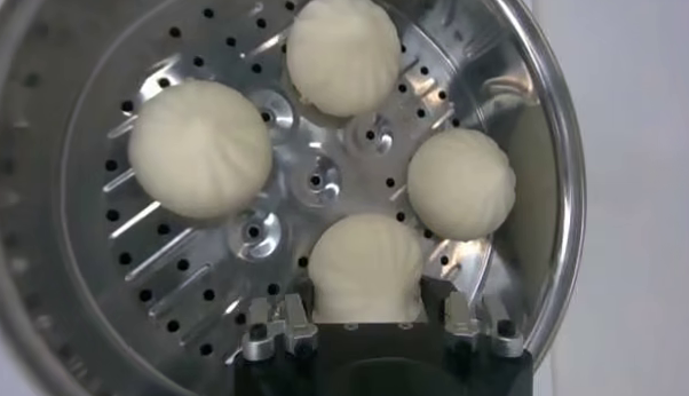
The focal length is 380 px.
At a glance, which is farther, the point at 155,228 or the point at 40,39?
the point at 155,228

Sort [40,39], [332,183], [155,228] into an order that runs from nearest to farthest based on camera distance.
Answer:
[40,39] < [155,228] < [332,183]

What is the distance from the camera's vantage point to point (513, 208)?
258 mm

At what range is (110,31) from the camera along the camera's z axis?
0.698 ft

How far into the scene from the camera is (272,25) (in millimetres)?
256

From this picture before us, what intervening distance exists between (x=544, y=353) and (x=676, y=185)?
481mm

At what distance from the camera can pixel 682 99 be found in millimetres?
535

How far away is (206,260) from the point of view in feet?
0.738

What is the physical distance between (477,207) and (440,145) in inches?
1.83

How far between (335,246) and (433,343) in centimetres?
9.9

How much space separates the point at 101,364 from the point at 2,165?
0.319 feet

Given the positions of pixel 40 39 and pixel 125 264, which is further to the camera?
pixel 125 264

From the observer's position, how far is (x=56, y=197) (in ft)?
0.640

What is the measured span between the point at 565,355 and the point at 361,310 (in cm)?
35.4

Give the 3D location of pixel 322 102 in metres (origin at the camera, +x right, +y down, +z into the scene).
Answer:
(-0.014, -0.060, 0.236)

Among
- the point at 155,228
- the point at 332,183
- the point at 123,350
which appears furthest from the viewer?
the point at 332,183

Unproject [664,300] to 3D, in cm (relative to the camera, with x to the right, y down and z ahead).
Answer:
(41.4, 13.2, 47.3)

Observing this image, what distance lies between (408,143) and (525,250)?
10.7 centimetres

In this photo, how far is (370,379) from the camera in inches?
5.18

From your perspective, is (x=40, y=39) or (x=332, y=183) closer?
(x=40, y=39)

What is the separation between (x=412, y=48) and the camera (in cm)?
27.4

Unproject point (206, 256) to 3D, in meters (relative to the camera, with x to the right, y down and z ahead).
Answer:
(-0.082, 0.035, 0.225)

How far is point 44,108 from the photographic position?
18.3 cm
